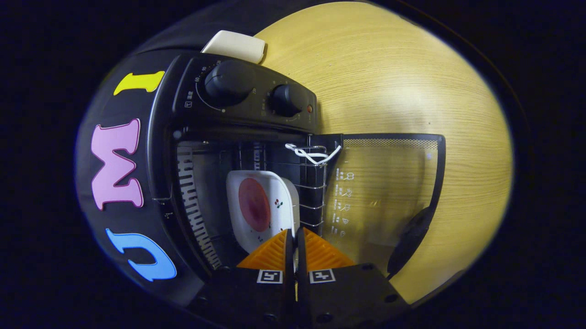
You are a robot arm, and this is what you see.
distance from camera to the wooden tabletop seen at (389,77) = 127 millimeters
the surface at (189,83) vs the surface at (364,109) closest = the surface at (189,83)
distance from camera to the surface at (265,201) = 178 millimeters
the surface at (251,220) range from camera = 205 millimeters
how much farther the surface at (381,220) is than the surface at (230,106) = 71 millimeters
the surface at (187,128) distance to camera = 74 millimeters
